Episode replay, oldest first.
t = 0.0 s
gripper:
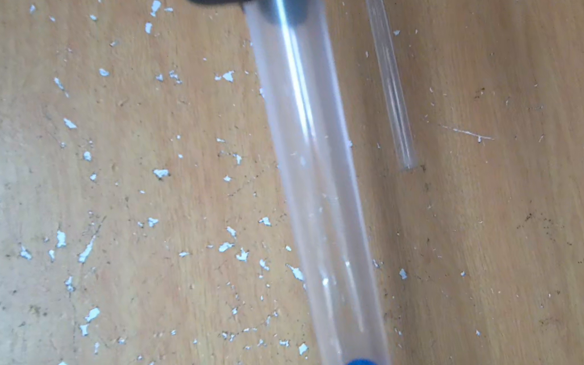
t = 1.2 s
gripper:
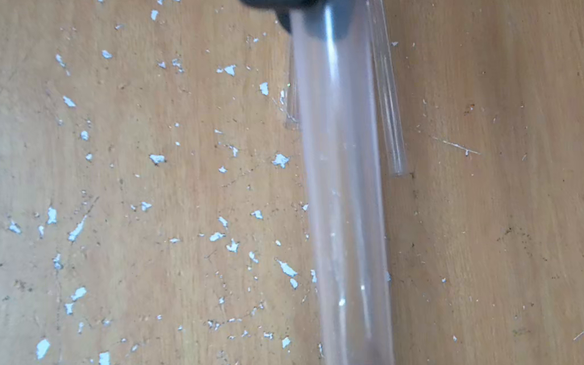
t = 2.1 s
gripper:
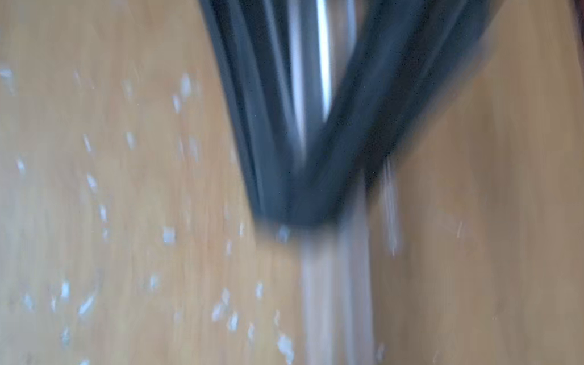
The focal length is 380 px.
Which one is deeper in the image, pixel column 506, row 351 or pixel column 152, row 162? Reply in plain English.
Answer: pixel column 506, row 351
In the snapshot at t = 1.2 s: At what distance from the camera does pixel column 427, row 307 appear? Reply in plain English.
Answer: Maybe 29.4 centimetres.
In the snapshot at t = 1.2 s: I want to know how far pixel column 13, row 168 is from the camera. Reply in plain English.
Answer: Depth: 23.6 centimetres.
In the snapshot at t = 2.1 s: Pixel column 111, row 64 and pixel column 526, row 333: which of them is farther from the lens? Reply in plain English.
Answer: Pixel column 526, row 333 is deeper.
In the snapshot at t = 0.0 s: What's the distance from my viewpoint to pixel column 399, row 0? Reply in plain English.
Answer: 33.8 centimetres, roughly.
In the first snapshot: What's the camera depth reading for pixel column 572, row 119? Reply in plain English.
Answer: It's about 36.9 centimetres away.
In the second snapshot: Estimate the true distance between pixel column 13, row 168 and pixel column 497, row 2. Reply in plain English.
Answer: 44.3 centimetres
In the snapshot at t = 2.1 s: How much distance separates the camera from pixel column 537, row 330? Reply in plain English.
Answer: Around 35.9 centimetres.
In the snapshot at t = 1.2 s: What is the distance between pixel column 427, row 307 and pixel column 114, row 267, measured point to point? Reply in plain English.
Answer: ~22.5 centimetres
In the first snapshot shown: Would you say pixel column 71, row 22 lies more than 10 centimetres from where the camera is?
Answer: Yes.
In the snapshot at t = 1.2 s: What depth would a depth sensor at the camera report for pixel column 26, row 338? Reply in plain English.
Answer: Looks like 21.9 centimetres.
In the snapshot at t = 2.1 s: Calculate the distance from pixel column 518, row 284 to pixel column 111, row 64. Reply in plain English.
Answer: Approximately 41.0 centimetres.
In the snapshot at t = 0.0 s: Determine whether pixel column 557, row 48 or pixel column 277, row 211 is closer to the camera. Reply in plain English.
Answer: Pixel column 277, row 211 is nearer the lens.
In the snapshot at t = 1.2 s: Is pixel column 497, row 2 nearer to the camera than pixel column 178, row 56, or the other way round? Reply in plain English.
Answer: Pixel column 178, row 56 is closest.
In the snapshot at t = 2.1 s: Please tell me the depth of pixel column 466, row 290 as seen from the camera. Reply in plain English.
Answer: 34.1 centimetres or so.
